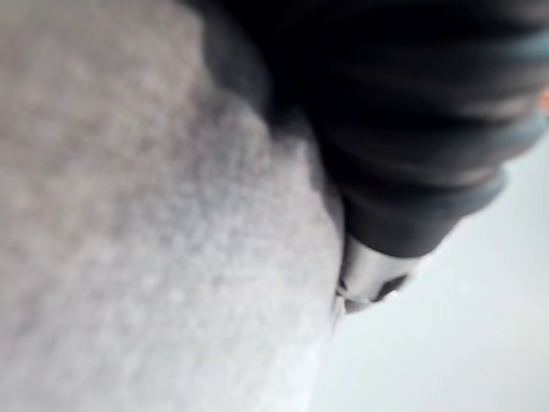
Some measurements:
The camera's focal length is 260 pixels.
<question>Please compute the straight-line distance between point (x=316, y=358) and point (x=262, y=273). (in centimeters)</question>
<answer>3.1</answer>
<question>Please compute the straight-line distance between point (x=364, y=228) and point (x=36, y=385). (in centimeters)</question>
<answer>6.7</answer>
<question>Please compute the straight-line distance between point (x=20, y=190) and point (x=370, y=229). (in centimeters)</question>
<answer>6.7</answer>
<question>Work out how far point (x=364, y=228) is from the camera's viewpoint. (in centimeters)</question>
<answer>6.9</answer>
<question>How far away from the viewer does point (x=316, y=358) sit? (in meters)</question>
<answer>0.068</answer>
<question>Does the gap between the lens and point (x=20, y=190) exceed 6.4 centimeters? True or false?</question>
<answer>false</answer>
